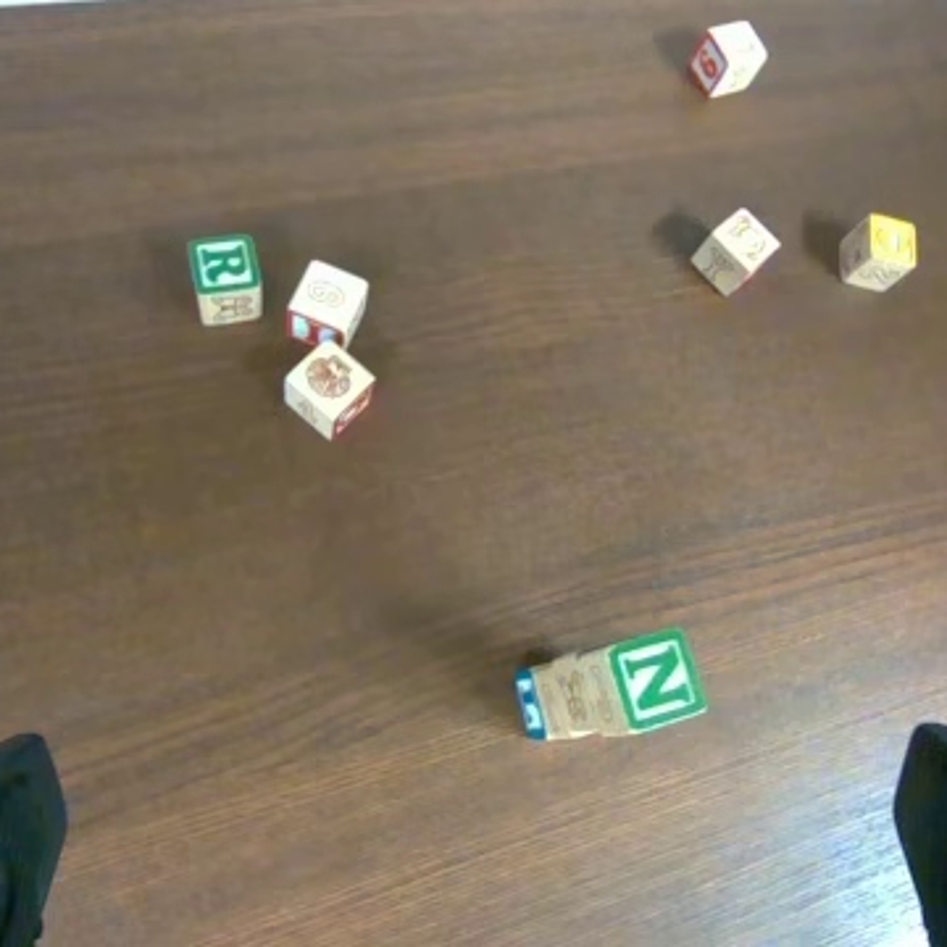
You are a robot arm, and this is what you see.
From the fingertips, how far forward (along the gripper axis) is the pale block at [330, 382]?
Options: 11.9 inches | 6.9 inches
11.9 inches

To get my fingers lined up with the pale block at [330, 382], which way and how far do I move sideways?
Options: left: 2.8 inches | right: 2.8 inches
left: 2.8 inches

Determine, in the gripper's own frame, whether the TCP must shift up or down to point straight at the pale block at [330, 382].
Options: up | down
down

